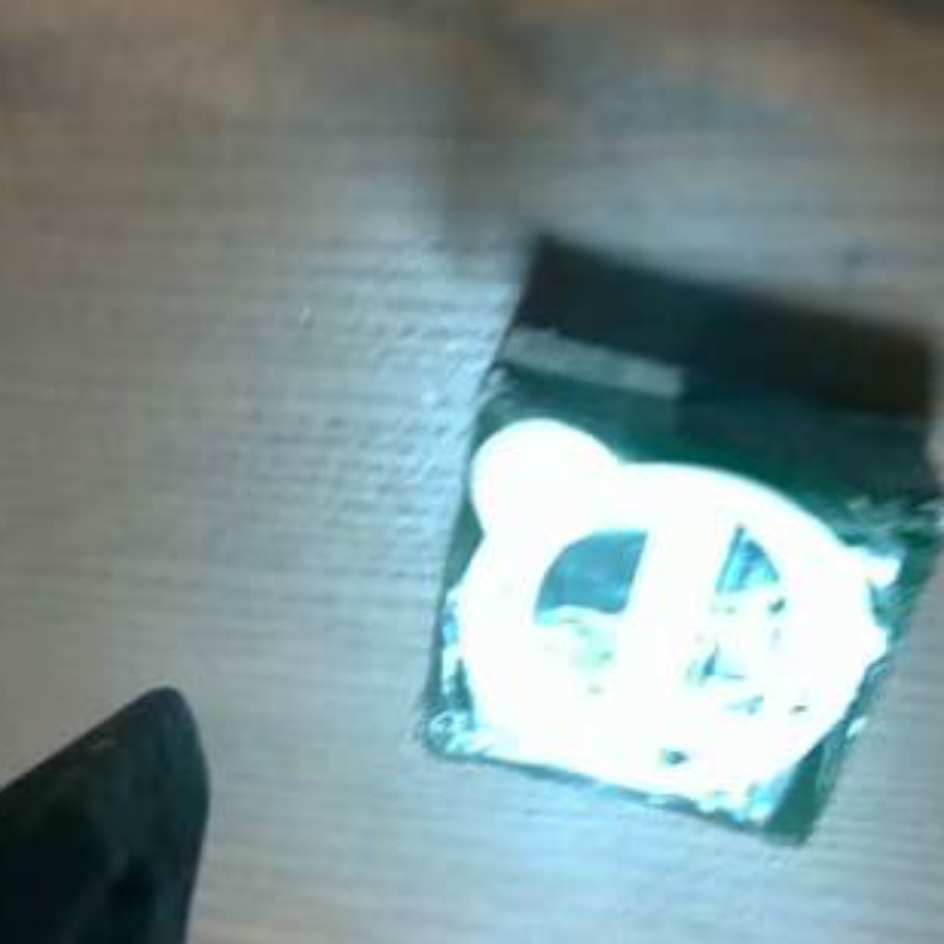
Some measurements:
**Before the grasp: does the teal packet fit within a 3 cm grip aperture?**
no

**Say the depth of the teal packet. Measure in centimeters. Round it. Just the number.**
13

